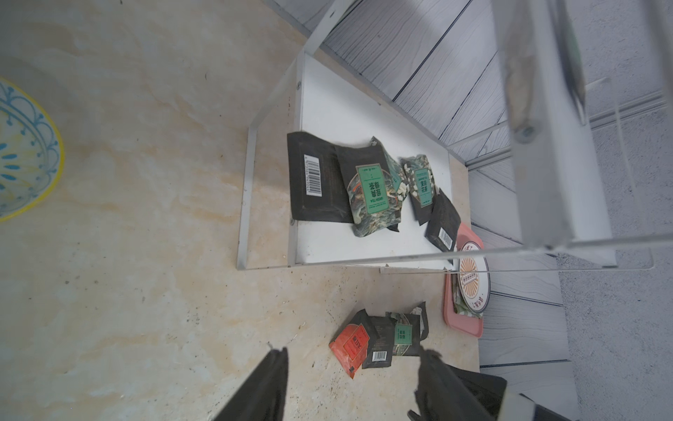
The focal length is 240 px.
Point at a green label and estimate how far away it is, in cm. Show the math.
Position in the image: (370, 173)
Edges: (368, 165), (379, 211)
Apparent span = sqrt((379 - 368)^2 + (211 - 165)^2) = 47 px
True span ≈ 4.9 cm
Depth = focal length * true span / apparent span = 240 * 4.9 / 47 = 25.0 cm
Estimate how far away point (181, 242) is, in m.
0.282
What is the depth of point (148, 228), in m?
0.264
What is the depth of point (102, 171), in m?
0.247
